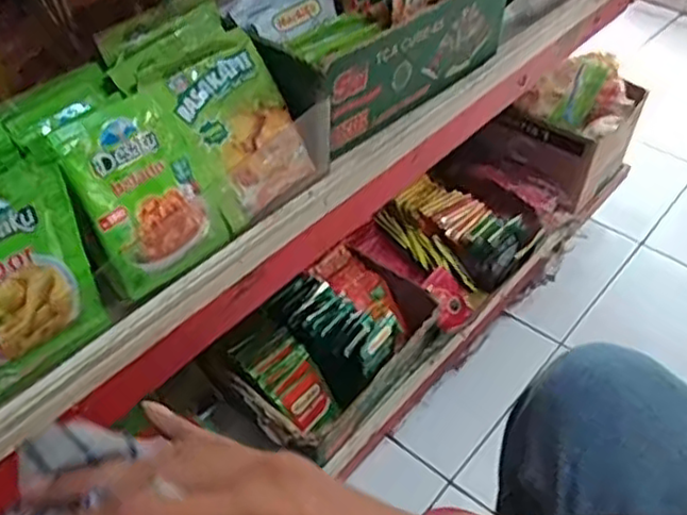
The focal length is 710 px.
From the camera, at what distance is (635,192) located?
4.923 feet

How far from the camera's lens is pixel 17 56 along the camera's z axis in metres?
0.64

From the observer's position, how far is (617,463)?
0.39 metres

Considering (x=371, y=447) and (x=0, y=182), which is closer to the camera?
(x=0, y=182)

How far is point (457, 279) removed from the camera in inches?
39.38

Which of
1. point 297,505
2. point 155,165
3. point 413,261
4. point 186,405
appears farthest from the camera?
point 413,261

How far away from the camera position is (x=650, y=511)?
0.37 m

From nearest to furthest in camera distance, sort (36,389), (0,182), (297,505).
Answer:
1. (297,505)
2. (0,182)
3. (36,389)

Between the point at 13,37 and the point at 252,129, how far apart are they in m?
0.27

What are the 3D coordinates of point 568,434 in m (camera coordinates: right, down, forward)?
(0.128, 0.101, 0.408)

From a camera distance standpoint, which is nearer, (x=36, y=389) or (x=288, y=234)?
(x=36, y=389)

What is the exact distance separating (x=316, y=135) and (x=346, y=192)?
0.178ft

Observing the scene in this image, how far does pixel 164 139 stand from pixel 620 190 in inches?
49.67

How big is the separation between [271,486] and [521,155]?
36.09 inches

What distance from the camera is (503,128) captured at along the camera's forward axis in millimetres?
1113

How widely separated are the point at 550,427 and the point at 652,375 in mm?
69

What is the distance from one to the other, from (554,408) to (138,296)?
0.26 metres

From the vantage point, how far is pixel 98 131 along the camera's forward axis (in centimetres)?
43.2

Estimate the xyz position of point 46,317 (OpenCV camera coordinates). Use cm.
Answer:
(-16.6, 3.4, 39.9)

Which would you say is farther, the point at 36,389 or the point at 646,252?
the point at 646,252

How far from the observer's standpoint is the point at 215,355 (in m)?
0.83

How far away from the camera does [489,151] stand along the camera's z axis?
112.8 cm

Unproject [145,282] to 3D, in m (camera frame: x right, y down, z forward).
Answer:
(-0.125, 0.016, 0.450)
